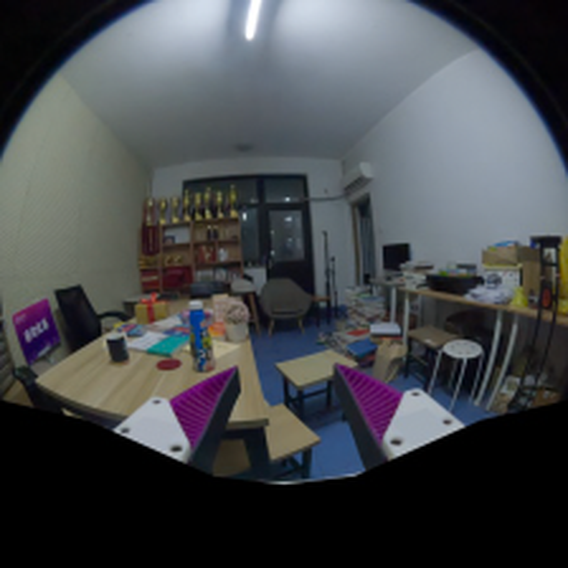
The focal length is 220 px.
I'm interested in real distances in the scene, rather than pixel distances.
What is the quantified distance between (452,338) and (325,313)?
2.92 meters

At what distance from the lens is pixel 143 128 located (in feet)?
6.10

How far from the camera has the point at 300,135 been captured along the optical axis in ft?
9.68

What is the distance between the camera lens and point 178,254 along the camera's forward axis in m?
3.40

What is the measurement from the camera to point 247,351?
0.77 metres

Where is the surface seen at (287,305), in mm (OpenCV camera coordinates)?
(33, 317, 3075)

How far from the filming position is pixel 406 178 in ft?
7.08

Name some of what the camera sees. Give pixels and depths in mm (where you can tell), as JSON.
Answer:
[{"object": "slim blue bottle", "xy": [201, 325], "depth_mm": 606}, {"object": "cluttered desk", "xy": [483, 300]}, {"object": "dark framed window", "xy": [280, 224]}, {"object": "long light wooden table", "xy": [115, 381], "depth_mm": 445}, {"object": "white stool", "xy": [462, 351], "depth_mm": 1028}]

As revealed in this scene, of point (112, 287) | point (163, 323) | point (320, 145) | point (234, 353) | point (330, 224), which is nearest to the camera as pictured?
point (234, 353)

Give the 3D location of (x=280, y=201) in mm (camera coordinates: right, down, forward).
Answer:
(-96, -1496, 3900)

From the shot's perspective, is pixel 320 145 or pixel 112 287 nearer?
pixel 112 287

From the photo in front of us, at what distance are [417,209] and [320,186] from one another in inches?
90.07

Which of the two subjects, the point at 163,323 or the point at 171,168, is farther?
the point at 171,168

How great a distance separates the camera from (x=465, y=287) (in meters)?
1.22

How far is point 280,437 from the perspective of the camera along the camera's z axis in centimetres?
72.9

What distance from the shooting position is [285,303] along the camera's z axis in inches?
122.55

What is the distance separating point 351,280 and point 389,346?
2684 millimetres

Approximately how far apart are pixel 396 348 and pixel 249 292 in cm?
224.5
